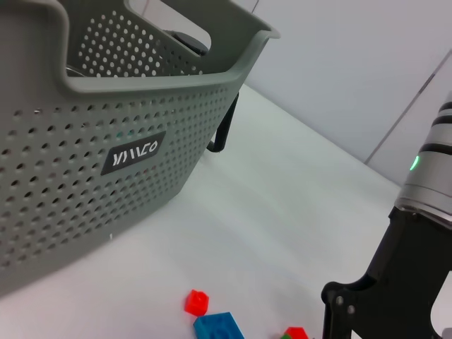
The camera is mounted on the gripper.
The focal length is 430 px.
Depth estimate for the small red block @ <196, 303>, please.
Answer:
about 33 cm
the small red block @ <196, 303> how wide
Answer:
about 2 cm
